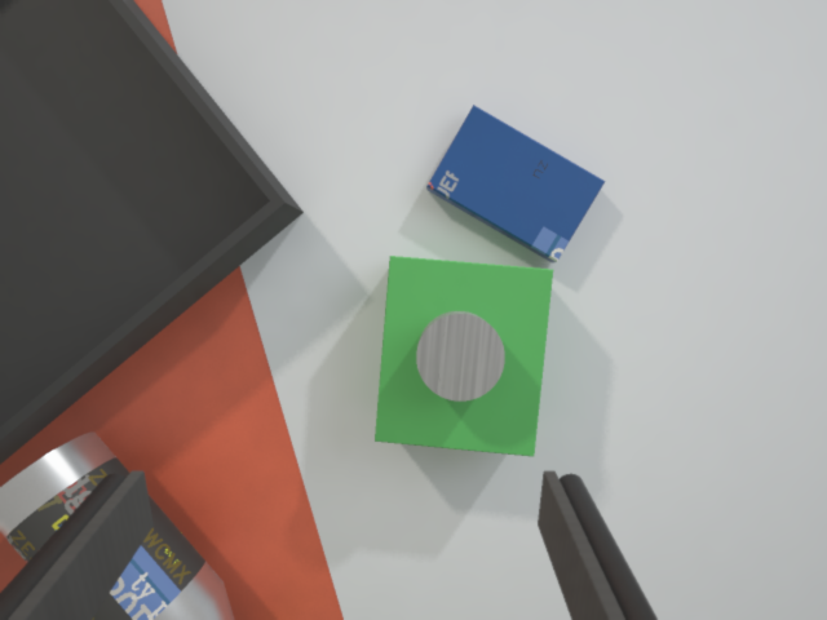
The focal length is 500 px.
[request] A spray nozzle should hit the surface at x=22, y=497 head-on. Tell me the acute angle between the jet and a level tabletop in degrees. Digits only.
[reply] 75
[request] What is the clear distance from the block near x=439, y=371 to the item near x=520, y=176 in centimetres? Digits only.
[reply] 0.6
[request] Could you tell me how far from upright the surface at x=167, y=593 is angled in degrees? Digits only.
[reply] 38
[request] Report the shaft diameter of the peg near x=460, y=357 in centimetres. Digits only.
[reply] 3.2
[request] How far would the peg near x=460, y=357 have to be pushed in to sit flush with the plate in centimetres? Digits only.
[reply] 1.6
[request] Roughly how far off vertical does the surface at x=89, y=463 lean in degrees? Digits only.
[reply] 13
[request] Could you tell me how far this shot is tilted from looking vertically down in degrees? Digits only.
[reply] 4
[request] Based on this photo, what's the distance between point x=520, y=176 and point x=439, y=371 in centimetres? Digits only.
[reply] 9.0
